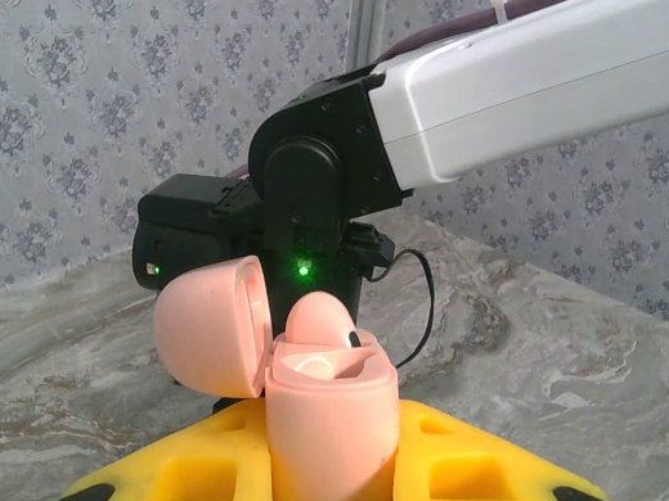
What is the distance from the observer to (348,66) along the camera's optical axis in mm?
867

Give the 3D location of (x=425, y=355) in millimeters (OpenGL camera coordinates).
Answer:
(93, -107, -523)

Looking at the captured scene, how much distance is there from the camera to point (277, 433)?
2.83 inches

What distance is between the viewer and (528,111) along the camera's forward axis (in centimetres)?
19.5

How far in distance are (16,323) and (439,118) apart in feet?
1.577

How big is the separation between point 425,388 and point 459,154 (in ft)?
1.068

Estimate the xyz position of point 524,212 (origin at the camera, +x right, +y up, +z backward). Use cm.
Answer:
(29.4, 5.9, -79.2)

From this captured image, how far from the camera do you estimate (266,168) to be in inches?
8.44

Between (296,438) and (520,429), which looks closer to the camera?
(296,438)

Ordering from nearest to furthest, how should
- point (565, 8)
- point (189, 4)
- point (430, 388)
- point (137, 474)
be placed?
1. point (137, 474)
2. point (565, 8)
3. point (430, 388)
4. point (189, 4)

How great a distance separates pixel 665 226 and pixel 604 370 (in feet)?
0.834

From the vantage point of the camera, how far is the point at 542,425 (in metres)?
0.456

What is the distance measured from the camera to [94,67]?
54.2 centimetres

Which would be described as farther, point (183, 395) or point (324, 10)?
point (324, 10)

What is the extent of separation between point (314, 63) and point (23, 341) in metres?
0.580

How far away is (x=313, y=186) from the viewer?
208 mm

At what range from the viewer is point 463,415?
0.456 m
